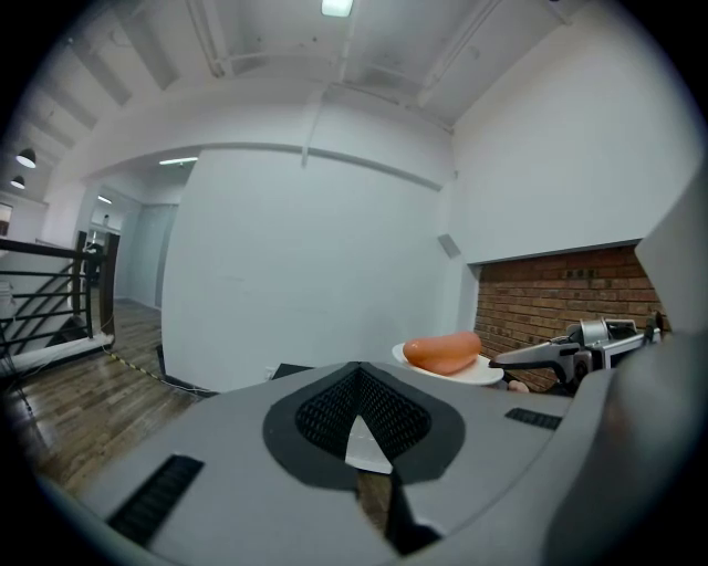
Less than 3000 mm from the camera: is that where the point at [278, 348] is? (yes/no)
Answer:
Yes
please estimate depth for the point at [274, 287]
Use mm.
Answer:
Around 1068 mm
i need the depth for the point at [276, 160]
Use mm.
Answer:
Around 1056 mm
